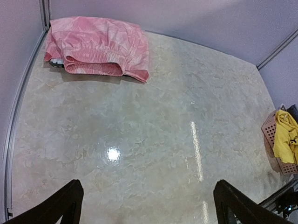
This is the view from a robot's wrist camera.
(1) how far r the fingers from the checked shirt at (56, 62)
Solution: 16.1 inches
